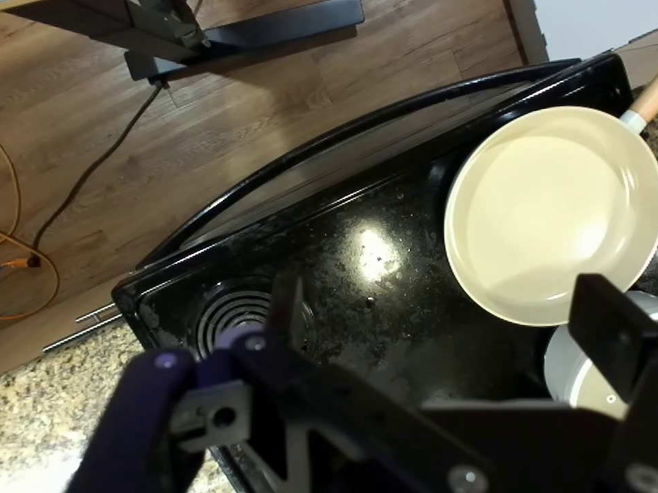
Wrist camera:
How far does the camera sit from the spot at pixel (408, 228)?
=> approximately 69.0 cm
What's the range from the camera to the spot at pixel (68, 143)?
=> approximately 147.7 cm
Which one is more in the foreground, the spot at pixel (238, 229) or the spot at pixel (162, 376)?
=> the spot at pixel (162, 376)
